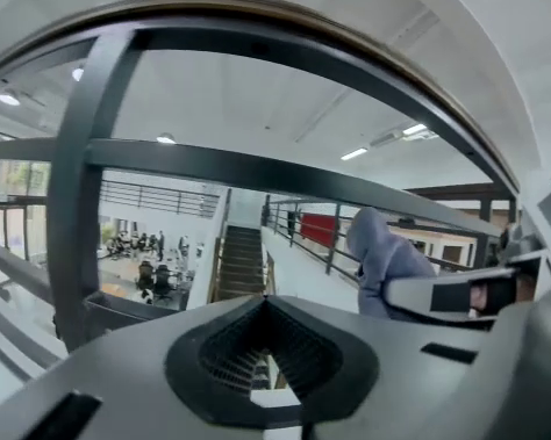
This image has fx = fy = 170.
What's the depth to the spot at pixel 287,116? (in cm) 486.8cm
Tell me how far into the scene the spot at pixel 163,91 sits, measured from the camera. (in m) 3.574m
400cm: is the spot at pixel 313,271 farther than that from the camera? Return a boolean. false
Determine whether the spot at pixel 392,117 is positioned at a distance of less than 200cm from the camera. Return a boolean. false
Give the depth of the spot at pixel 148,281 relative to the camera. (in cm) 488.2cm
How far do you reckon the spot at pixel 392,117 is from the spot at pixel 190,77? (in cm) 506.3cm
